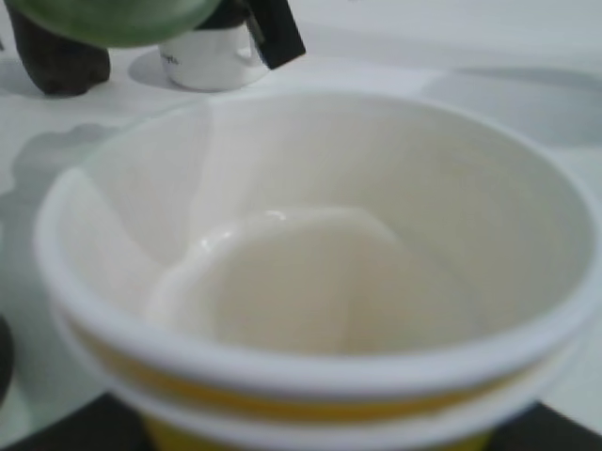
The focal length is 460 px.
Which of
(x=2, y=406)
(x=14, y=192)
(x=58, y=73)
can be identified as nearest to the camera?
(x=2, y=406)

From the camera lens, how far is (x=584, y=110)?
30.6 cm

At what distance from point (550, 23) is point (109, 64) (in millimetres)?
375

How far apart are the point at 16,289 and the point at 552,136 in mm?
301

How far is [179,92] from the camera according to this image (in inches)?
13.40

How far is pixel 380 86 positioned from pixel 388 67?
34 millimetres

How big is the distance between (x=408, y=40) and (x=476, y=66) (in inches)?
2.68

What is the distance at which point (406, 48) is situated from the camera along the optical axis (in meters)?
0.39

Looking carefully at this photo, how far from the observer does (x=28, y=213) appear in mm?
240

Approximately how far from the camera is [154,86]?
13.67 inches

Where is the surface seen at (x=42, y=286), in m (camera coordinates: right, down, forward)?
(-0.112, 0.033, 0.203)

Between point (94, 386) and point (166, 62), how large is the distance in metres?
0.26

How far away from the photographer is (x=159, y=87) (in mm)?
346

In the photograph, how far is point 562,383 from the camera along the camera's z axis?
0.16 meters

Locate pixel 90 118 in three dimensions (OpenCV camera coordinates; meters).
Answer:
(-0.142, -0.062, 0.315)

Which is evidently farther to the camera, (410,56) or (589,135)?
(410,56)

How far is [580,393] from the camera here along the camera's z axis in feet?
0.52

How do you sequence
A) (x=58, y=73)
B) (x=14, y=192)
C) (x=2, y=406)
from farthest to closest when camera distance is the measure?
(x=58, y=73) > (x=14, y=192) > (x=2, y=406)

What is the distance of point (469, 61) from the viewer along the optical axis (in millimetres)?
366

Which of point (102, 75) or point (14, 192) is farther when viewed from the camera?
point (102, 75)

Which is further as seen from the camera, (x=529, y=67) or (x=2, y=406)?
(x=529, y=67)

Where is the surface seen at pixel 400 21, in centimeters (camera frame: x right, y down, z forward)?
(9.2, -17.5, 43.1)
